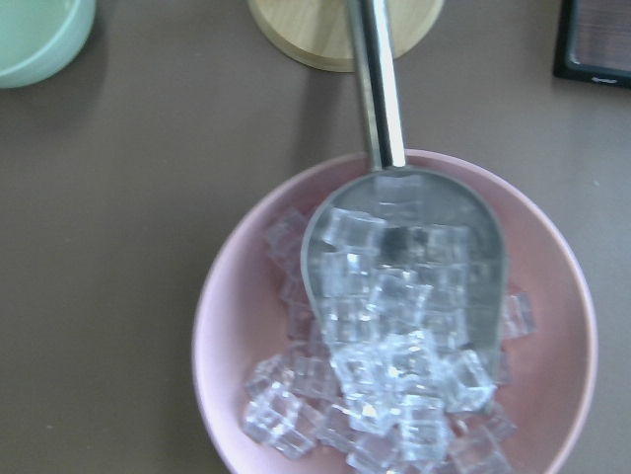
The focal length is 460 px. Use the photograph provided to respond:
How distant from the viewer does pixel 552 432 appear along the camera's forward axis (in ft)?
0.768

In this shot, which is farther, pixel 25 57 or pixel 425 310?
pixel 25 57

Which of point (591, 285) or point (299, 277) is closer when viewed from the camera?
point (299, 277)

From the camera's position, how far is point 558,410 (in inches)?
9.33

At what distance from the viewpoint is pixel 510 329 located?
27.2 centimetres

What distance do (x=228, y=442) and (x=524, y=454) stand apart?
0.508 ft

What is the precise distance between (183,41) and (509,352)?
1.029ft

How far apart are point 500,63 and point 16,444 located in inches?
17.45

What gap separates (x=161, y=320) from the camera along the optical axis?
1.065 ft

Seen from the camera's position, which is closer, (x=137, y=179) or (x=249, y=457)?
(x=249, y=457)

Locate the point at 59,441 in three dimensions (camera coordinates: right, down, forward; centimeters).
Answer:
(-18.0, 14.5, 31.9)

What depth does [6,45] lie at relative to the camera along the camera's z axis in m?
0.333

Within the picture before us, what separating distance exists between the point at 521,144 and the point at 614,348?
0.159 m

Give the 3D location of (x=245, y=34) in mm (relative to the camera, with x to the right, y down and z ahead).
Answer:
(-54, -151, 341)

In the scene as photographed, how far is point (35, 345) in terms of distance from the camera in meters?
0.324

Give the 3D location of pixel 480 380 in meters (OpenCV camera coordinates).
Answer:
(0.084, 0.074, 0.233)

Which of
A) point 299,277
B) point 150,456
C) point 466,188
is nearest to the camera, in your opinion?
point 466,188

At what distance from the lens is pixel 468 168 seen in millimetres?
235

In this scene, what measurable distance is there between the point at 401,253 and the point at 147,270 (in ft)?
0.617

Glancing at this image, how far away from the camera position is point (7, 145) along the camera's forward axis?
0.336m

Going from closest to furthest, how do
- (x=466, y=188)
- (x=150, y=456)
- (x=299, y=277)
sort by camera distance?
(x=466, y=188) → (x=299, y=277) → (x=150, y=456)

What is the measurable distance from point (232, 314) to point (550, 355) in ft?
0.589

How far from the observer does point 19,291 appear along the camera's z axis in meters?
0.327
